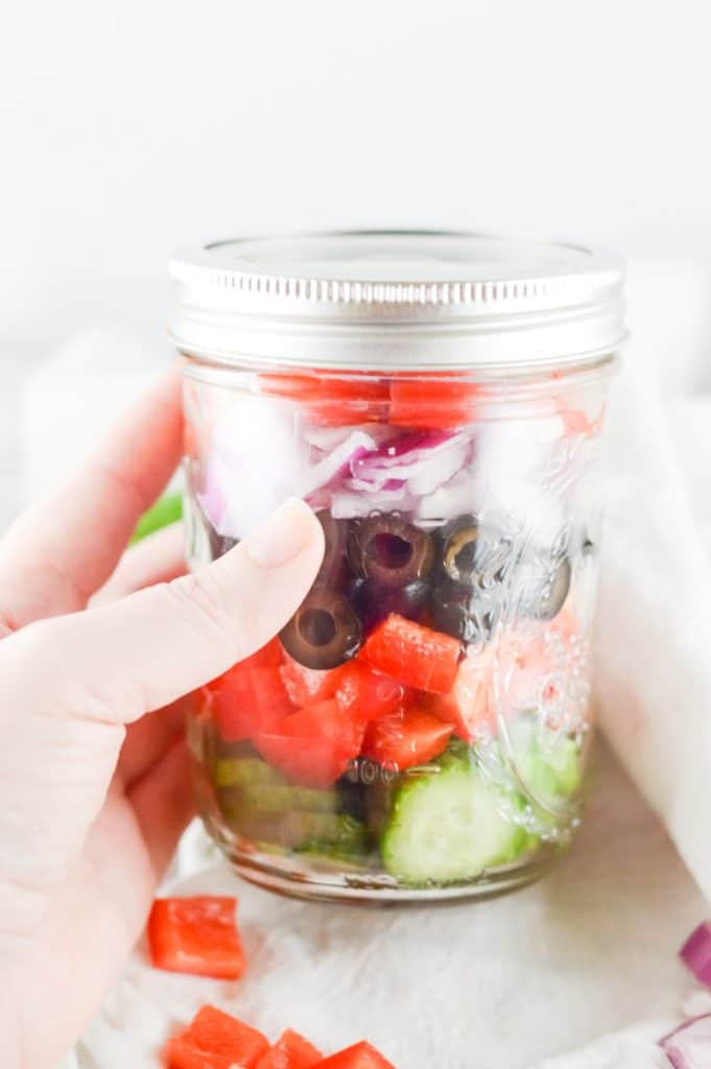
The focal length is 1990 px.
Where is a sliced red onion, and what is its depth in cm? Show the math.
Position in the image: (413, 461)
Edge pixels: (352, 475), (470, 451)
Apparent size = sqrt((470 - 352)^2 + (475 - 451)^2) = 120 px
Physical size: about 2.3 cm
Distance from the camera = focal length * physical size / apparent size = 1990 * 2.3 / 120 = 38.1 cm
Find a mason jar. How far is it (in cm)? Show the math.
Position in the image: (410, 552)
Edge pixels: (400, 232), (400, 900)
Apparent size = 900 - 232 = 668 px
Physical size: about 13.3 cm
Distance from the camera = focal length * physical size / apparent size = 1990 * 13.3 / 668 = 39.6 cm
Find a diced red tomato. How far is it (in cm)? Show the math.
Position in the image: (332, 397)
Edge pixels: (260, 384), (387, 405)
Apparent size = sqrt((387 - 260)^2 + (405 - 384)^2) = 129 px
Physical size: about 2.5 cm
Distance from the camera = focal length * physical size / apparent size = 1990 * 2.5 / 129 = 38.6 cm
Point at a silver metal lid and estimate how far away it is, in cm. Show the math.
Position in the image: (397, 302)
Edge pixels: (175, 299), (621, 302)
Apparent size = sqrt((621 - 175)^2 + (302 - 299)^2) = 446 px
Physical size: about 8.6 cm
Distance from the camera = focal length * physical size / apparent size = 1990 * 8.6 / 446 = 38.4 cm
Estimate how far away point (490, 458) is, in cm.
38.9
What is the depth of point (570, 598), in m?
0.418
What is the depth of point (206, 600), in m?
0.368
